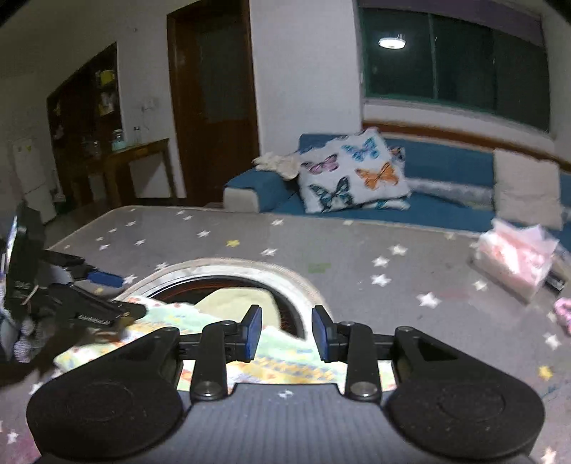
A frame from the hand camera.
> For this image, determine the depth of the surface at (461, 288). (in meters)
0.30m.
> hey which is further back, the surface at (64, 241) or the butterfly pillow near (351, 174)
The butterfly pillow near (351, 174).
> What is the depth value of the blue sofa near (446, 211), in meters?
1.32m.
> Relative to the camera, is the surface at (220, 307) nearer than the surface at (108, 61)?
Yes.
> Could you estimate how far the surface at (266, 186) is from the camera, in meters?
1.31m.
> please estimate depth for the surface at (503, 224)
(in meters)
0.30m.
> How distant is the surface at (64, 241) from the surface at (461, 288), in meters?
0.87m.
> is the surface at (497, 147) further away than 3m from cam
No.
